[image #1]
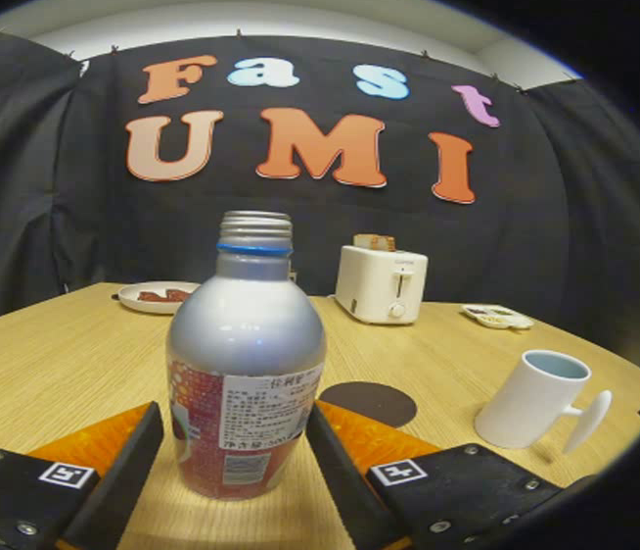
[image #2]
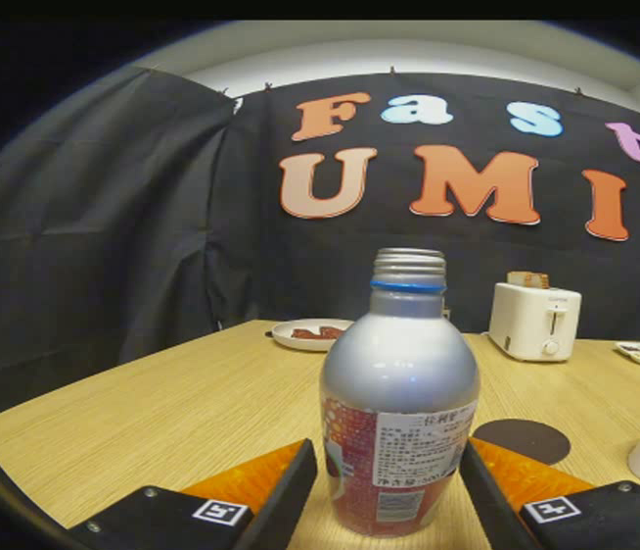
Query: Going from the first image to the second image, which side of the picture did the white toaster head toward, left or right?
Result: Right
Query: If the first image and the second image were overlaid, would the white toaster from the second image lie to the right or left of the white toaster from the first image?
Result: Right
